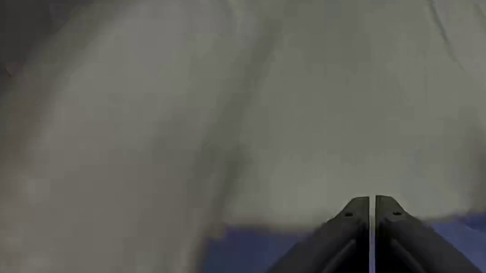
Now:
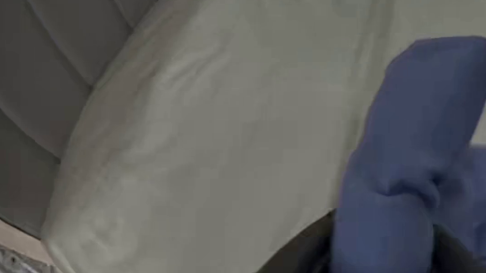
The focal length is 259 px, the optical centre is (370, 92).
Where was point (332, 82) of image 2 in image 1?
[198, 122]
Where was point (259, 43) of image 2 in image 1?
[147, 71]
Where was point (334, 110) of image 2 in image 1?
[194, 149]
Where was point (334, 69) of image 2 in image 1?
[202, 110]
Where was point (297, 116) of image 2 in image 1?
[163, 149]
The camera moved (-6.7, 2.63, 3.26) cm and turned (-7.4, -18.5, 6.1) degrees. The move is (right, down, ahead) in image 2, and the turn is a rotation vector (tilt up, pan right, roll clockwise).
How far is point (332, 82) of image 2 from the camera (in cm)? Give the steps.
Match in image 1: (198, 122)
Lens distortion: too large to triangulate
Depth ≈ 29.7 cm
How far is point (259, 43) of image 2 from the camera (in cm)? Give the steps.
Match in image 1: (147, 71)
Lens distortion: too large to triangulate
Depth ≈ 34.5 cm
